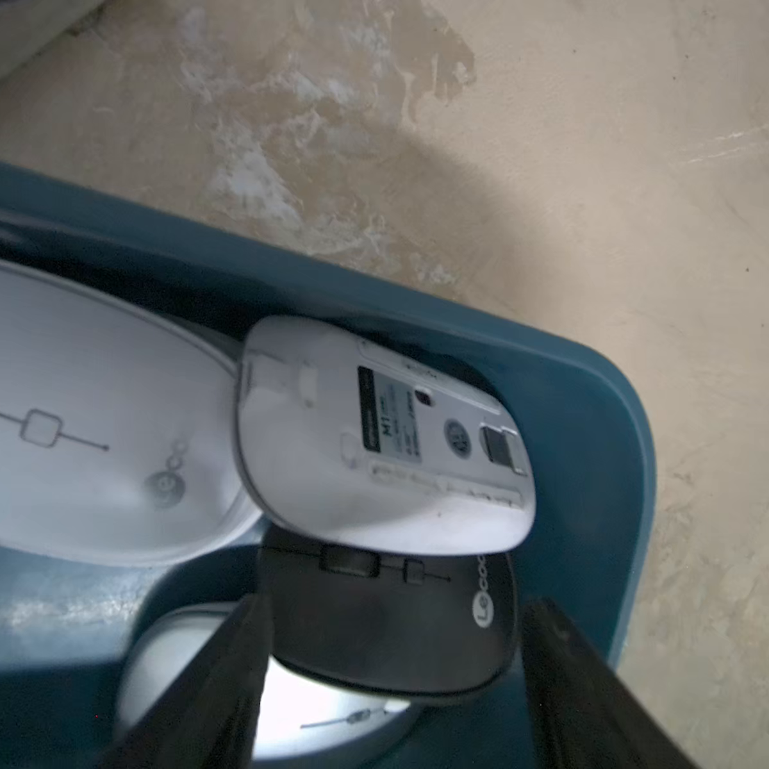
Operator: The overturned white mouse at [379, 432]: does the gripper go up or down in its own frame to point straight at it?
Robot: Up.
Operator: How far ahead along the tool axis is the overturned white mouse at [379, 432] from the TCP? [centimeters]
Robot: About 2.8 cm.
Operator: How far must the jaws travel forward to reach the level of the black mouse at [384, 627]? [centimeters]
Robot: About 1.4 cm.
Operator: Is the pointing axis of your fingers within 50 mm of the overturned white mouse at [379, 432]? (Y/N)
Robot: Y.
